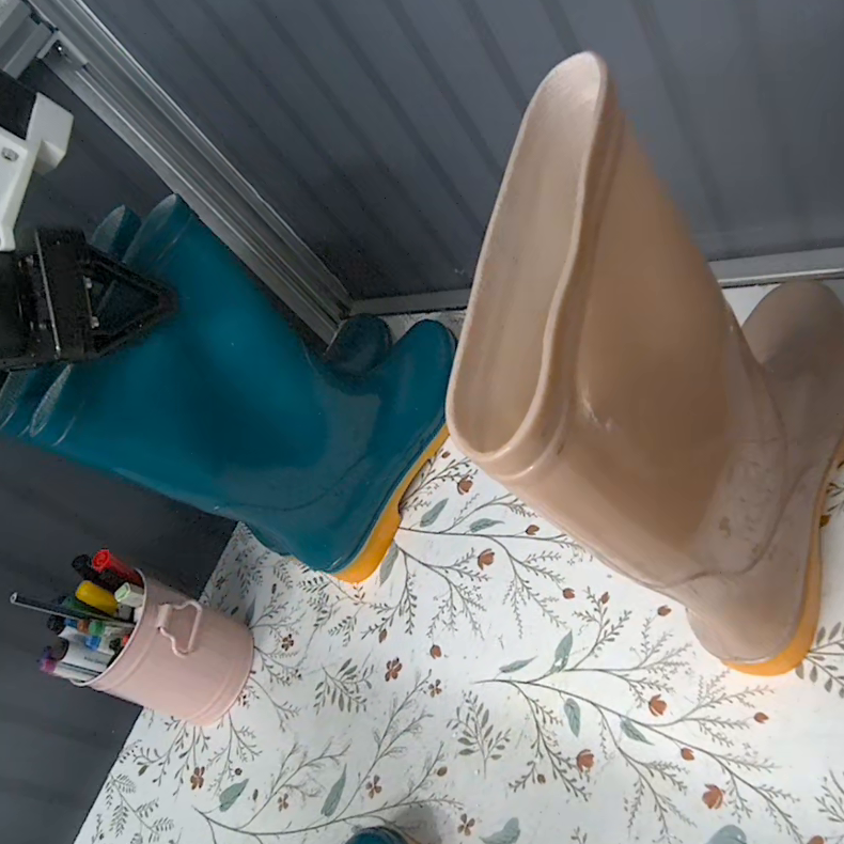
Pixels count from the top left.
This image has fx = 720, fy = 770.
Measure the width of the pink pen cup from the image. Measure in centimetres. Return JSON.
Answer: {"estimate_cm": 10.2}
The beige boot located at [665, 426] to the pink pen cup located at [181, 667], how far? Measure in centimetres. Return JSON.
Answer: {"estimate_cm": 46.9}
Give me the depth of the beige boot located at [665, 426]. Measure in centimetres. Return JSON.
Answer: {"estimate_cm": 26.1}
